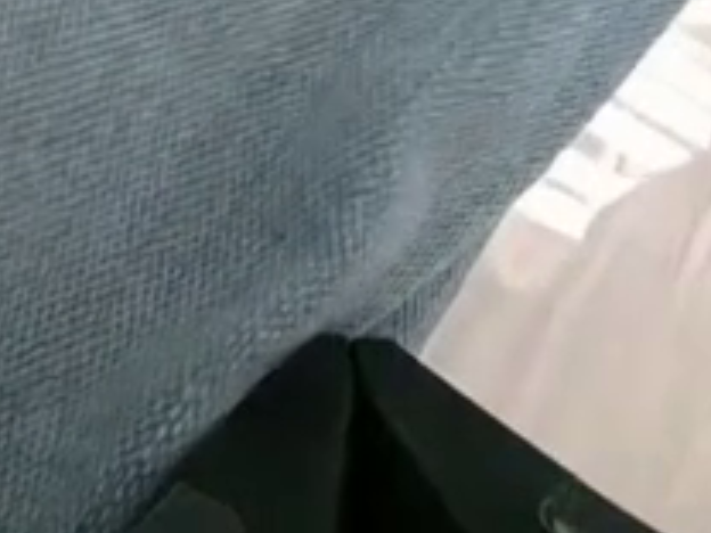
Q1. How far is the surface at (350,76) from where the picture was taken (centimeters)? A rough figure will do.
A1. 10 centimeters.

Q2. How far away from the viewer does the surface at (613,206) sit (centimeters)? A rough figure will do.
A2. 14 centimeters.

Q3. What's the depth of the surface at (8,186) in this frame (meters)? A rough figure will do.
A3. 0.08 meters.

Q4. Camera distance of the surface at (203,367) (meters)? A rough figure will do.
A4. 0.10 meters.

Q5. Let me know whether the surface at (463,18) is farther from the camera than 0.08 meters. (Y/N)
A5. Y.

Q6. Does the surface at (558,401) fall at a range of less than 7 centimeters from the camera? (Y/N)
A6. N.

